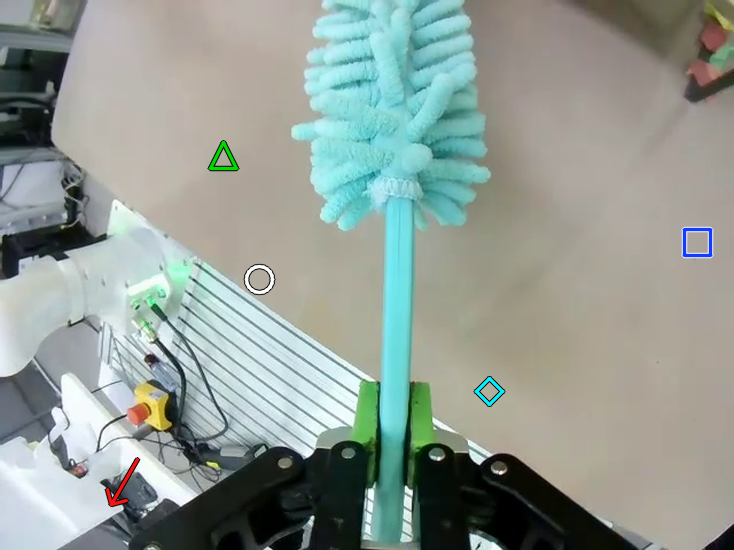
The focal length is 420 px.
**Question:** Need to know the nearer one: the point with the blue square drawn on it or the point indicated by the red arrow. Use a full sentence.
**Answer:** Of the point with the blue square drawn on it and the point indicated by the red arrow, nearest the camera position is the point with the blue square drawn on it.

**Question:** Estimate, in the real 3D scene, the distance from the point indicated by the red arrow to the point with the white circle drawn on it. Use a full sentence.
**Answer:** The direct distance between the point indicated by the red arrow and the point with the white circle drawn on it works out to 70.8 cm.

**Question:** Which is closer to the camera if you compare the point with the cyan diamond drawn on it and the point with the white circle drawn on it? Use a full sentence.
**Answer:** Measured from the camera, the closer of the point with the cyan diamond drawn on it and the point with the white circle drawn on it is the point with the cyan diamond drawn on it.

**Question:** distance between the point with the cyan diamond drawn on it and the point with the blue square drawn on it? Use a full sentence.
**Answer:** The real-world distance between the point with the cyan diamond drawn on it and the point with the blue square drawn on it is approximately 23.9 cm.

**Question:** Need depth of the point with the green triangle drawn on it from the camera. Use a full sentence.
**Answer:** The distance between the camera and the point with the green triangle drawn on it comes out to 44.4 cm.

